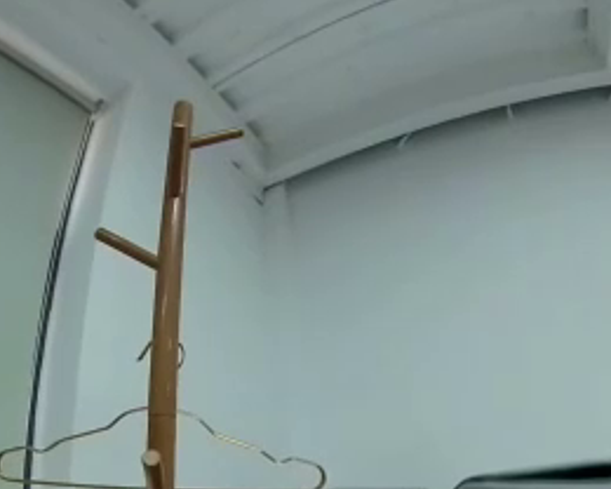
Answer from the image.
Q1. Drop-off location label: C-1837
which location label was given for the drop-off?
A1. C-1837

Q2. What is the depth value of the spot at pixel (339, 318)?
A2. Approximately 1.73 m

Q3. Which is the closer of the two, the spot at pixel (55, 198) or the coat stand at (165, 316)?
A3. The coat stand at (165, 316)

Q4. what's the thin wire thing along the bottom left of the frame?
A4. a clothes hanger

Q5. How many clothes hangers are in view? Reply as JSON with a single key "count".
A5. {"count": 1}

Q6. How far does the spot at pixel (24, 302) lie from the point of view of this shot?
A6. Approximately 0.87 m

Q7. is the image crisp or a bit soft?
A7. a bit soft

